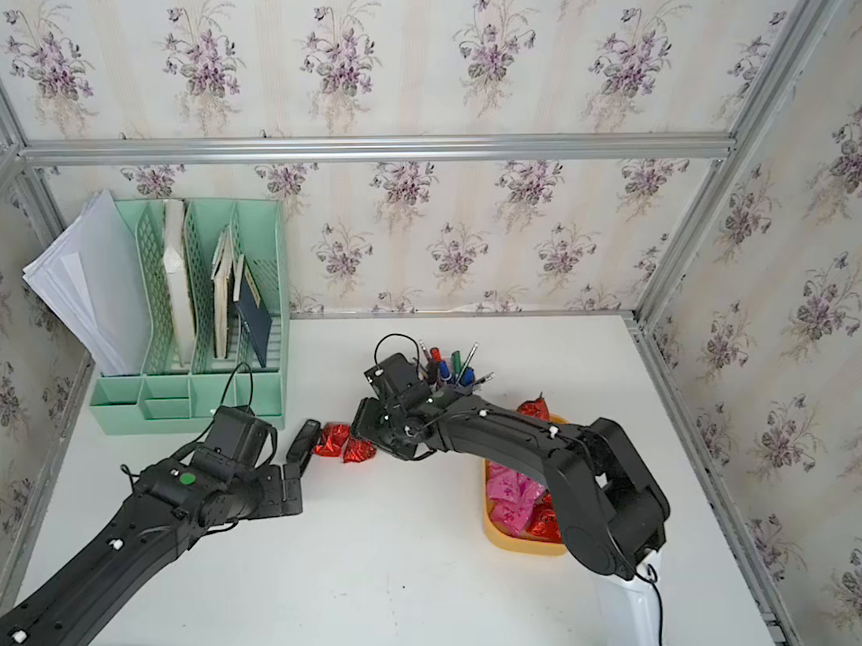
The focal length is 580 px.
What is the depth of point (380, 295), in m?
1.250
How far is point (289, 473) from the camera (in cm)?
75.6
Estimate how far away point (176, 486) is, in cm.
56.3
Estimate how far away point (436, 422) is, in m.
0.709
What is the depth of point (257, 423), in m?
0.646
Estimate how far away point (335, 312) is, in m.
1.273
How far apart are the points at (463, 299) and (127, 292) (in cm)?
69.0
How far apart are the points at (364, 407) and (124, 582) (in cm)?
43.7
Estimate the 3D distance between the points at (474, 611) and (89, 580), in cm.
58.3
